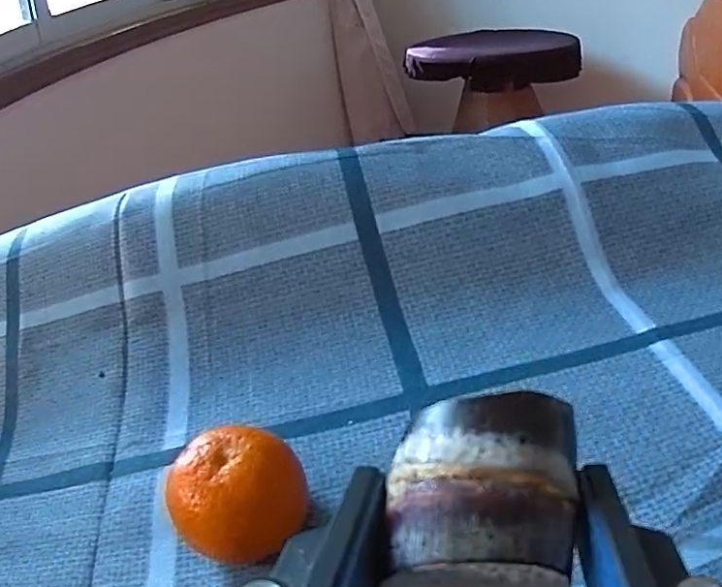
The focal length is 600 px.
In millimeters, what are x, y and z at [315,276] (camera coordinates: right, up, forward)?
(-22, 8, 289)

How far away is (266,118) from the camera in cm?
189.2

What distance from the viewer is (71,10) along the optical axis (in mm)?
1219

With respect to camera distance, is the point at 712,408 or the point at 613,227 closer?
the point at 712,408

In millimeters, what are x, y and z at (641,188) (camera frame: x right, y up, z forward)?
(142, 57, 279)

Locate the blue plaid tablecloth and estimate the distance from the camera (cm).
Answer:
[497,271], 27.9 cm

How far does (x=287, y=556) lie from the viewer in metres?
0.090

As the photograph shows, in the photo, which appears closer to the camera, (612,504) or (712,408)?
(612,504)

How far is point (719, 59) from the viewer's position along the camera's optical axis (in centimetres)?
118.8

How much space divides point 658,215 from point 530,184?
0.069 m

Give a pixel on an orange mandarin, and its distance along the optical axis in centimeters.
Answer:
(235, 495), 16.8 centimeters

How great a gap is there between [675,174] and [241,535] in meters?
0.270

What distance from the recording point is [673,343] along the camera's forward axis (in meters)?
0.225

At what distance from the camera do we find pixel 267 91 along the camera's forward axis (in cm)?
188.8

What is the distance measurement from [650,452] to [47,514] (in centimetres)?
23.9

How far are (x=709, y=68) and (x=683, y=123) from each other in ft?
4.328

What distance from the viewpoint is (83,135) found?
49.72 inches

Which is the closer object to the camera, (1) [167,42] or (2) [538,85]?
(1) [167,42]

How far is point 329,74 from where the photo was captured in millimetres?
2202
